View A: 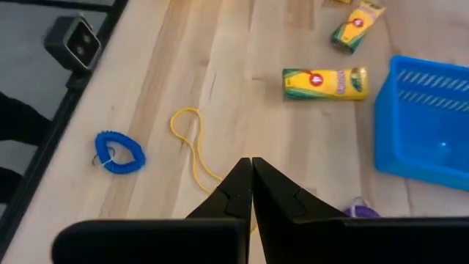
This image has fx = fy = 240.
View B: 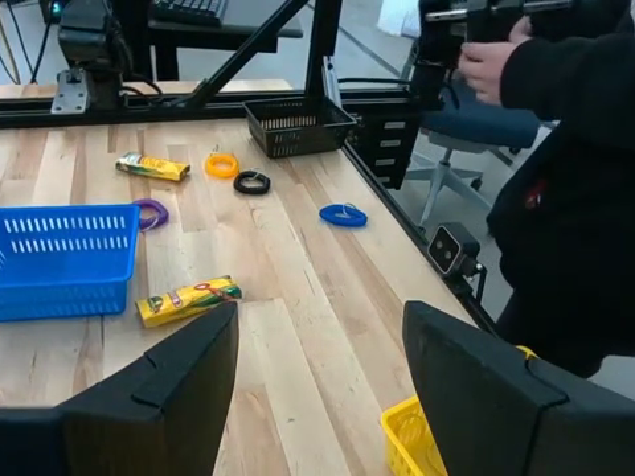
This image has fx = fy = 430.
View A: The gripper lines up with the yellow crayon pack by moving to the right.
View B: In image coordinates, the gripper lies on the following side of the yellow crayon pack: right.
